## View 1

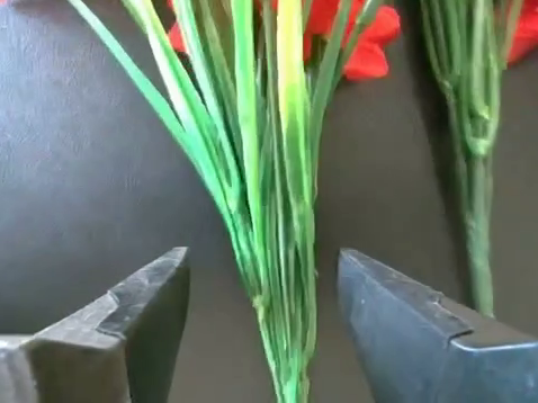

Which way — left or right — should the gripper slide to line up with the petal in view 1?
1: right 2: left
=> 1: right
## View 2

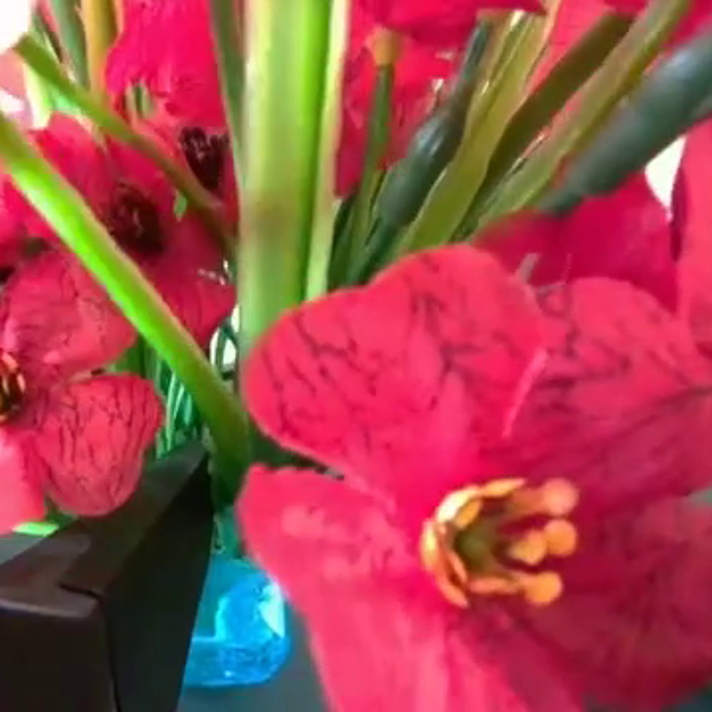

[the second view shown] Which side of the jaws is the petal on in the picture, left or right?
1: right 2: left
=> 2: left
